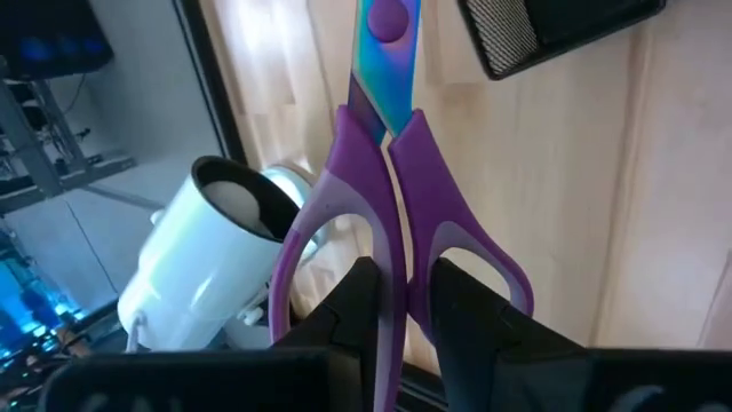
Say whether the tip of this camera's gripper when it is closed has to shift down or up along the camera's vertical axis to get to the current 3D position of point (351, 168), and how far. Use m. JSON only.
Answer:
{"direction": "up", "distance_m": 0.029}

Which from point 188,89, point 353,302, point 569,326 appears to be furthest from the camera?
point 188,89

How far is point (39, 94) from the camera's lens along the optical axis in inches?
84.86

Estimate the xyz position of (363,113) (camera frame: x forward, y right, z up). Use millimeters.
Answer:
(93, -2, 24)

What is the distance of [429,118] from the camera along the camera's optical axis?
0.873ft

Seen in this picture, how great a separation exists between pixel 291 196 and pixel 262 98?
0.319ft

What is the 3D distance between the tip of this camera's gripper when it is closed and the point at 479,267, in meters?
0.208

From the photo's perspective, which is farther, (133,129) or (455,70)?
(133,129)

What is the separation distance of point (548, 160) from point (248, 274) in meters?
0.230

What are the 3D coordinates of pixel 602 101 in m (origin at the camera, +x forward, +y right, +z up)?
(0.203, 0.129, 0.060)

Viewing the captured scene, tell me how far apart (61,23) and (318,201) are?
260.9cm

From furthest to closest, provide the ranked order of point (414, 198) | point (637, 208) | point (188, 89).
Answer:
point (188, 89) → point (637, 208) → point (414, 198)

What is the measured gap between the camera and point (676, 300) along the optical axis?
0.743ft

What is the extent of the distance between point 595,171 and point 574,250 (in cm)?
5.8

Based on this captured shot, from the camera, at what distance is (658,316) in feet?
0.777

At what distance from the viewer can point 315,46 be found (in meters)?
0.294

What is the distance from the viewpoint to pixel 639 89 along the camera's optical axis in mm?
191

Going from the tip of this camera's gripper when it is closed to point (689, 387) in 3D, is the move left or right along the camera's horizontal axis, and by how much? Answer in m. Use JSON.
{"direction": "right", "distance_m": 0.021}

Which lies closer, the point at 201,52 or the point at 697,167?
the point at 697,167

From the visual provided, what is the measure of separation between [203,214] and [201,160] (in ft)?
0.182

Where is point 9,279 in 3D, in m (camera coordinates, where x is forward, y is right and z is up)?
(3.595, -3.524, -0.689)

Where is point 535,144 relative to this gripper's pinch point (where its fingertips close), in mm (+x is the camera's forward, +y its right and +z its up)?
(123, 95, 60)

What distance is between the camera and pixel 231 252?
274 millimetres

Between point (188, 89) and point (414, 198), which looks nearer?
point (414, 198)

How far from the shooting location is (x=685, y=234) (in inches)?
8.18

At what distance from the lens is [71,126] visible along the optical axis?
2.515 m

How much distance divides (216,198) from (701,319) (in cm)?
34.6
